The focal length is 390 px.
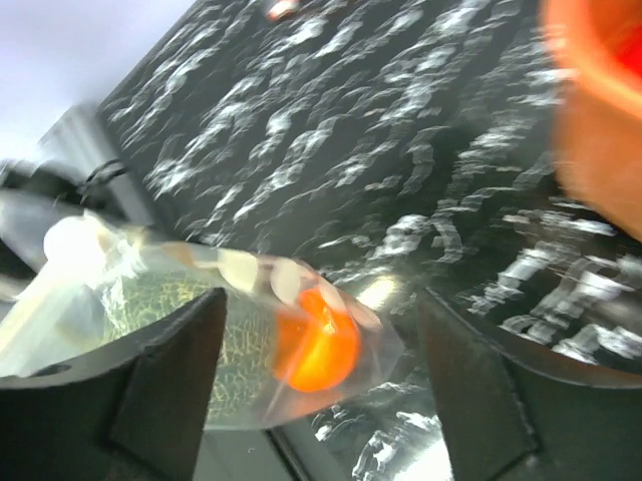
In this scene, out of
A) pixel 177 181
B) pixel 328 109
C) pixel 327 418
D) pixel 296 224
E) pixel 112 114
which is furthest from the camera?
pixel 112 114

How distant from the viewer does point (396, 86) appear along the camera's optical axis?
428 mm

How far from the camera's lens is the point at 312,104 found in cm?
46.8

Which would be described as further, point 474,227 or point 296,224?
point 296,224

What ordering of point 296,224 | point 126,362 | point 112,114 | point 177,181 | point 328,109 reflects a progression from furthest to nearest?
point 112,114 > point 177,181 > point 328,109 > point 296,224 > point 126,362

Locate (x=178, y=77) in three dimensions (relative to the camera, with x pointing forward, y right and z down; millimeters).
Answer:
(592, -223, -254)

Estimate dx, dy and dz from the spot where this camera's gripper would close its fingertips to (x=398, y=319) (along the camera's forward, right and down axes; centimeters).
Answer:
(20.1, 6.8, 4.7)

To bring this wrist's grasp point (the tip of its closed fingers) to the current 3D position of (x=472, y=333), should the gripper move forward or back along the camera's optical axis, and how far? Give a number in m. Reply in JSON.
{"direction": "back", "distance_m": 0.053}

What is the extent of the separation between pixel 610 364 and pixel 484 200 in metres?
0.158

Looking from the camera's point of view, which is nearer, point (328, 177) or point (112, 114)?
point (328, 177)

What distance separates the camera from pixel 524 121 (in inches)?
14.17

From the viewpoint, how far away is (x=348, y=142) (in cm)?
43.0

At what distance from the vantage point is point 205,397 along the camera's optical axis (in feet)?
0.400

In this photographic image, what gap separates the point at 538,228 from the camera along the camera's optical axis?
1.074 ft

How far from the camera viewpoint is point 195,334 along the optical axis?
0.112 m

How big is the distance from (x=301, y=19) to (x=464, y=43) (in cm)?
22.9

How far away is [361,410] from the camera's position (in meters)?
0.339

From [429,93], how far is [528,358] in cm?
38.2

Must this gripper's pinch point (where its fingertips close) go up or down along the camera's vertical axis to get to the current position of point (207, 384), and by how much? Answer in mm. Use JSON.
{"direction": "down", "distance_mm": 25}

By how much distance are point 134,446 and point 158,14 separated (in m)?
0.738

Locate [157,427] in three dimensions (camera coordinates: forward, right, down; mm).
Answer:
(88, -38, 41)

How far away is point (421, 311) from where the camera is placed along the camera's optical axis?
14.2cm

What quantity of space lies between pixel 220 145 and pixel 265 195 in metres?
0.113

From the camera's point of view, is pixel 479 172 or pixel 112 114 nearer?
pixel 479 172

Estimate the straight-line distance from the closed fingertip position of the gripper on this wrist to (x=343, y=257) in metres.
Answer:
0.242

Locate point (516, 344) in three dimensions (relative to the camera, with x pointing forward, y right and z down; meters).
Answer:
(0.089, 0.044, 0.023)

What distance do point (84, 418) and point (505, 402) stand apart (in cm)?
7.5
